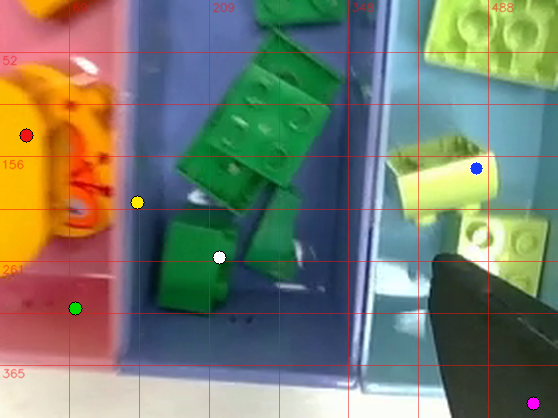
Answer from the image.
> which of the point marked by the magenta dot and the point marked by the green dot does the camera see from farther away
The point marked by the green dot.
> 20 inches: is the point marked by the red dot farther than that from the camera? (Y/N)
N
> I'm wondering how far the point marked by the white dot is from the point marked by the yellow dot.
About 1.7 inches, straight-line.
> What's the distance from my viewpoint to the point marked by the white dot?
About 10.8 inches.
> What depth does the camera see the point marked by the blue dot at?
10.0 inches.
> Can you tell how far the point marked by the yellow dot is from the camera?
Roughly 9.6 inches.
